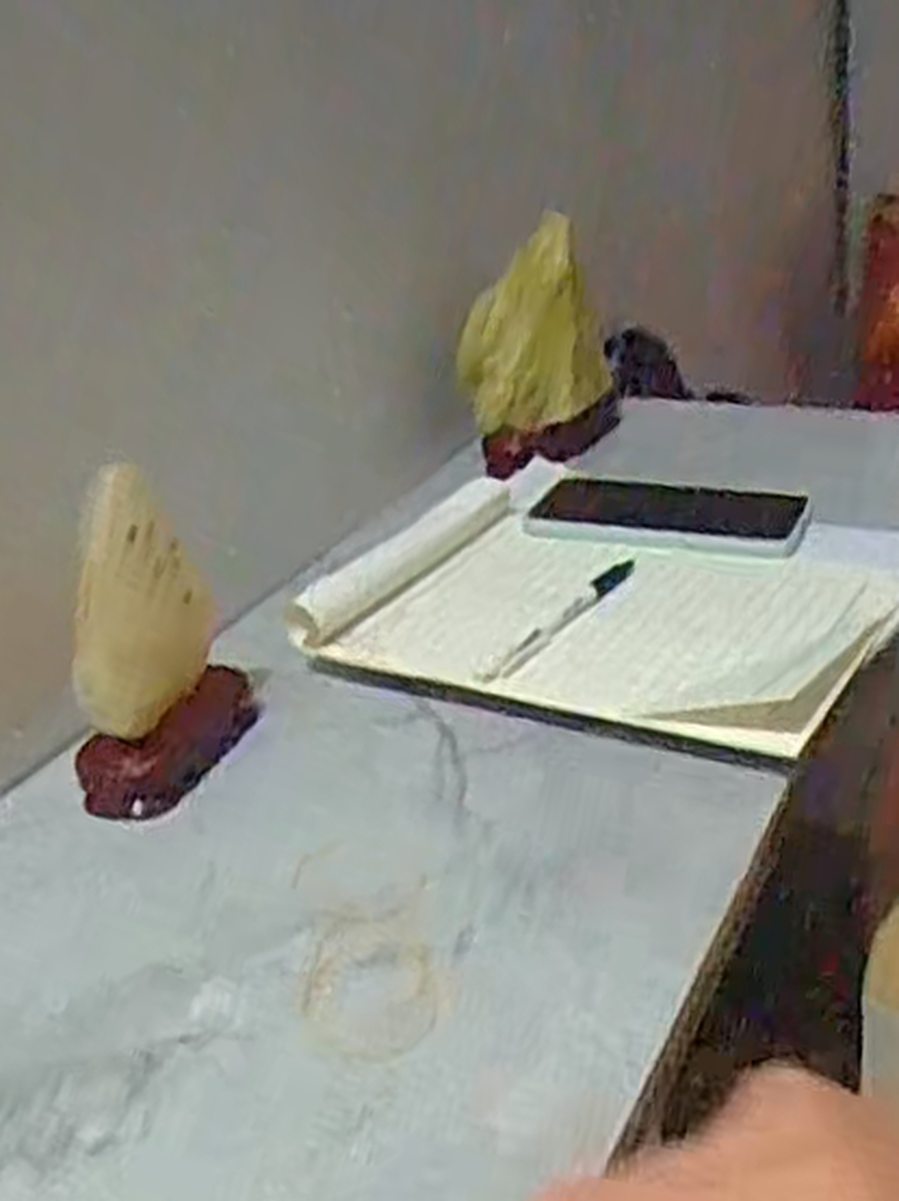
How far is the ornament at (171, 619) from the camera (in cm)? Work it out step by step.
Edge pixels: (132, 464), (148, 819)
Physical span ~ 15.7 cm
Span in pixels = sqrt((148 - 132)**2 + (819 - 464)**2) = 355 px
Focal length ~ 1360 px
Distance = focal length * physical span / span in pixels = 1360 * 15.7 / 355 = 60.1 cm
